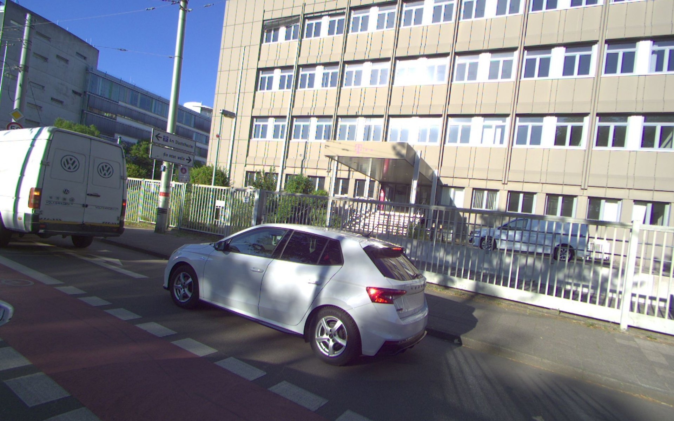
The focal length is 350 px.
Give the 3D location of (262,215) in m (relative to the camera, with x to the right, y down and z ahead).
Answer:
(-2.67, -0.16, 12.15)

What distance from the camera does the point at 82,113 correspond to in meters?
61.3

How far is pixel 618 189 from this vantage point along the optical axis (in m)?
21.8

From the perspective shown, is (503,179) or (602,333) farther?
(503,179)

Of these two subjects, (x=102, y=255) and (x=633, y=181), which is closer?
(x=102, y=255)

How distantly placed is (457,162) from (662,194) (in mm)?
12061

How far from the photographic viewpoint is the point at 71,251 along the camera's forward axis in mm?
8285

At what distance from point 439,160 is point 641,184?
1226 cm

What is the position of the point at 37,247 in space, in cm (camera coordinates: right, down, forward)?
(-704, 63, 810)

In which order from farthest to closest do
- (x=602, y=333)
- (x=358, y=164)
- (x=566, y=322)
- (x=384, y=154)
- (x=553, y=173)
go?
(x=553, y=173), (x=358, y=164), (x=384, y=154), (x=566, y=322), (x=602, y=333)

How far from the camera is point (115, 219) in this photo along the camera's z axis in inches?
325

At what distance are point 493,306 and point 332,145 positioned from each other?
1368 cm

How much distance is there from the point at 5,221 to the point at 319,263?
294 inches

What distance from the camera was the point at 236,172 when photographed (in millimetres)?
34819

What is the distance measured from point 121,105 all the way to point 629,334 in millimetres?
79480

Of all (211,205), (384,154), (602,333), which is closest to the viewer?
(602,333)

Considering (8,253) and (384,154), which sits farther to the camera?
(384,154)

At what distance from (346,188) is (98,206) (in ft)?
88.8

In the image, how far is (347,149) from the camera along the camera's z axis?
1888 centimetres

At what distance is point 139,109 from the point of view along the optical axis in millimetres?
69525

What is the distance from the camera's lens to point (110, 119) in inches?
2550

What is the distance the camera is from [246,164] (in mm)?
34265

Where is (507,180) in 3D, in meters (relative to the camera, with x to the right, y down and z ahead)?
(11.96, -2.65, 24.46)
